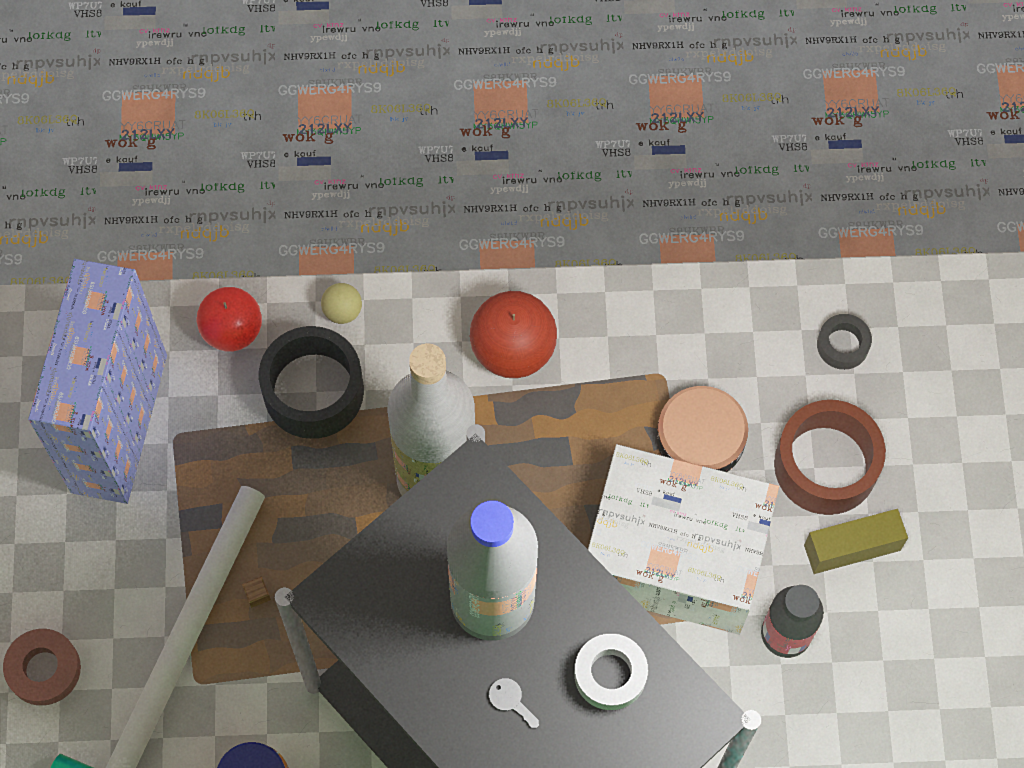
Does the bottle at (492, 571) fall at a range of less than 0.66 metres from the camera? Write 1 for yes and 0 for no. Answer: 0
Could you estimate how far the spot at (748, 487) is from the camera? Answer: 2.01 metres
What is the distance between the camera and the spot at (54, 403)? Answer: 1.91 metres
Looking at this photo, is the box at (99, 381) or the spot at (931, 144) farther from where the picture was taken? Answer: the spot at (931, 144)
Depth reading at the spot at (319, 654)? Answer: 2.05 metres
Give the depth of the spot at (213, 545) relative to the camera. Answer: 2.06 metres
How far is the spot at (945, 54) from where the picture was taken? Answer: 3.21 metres
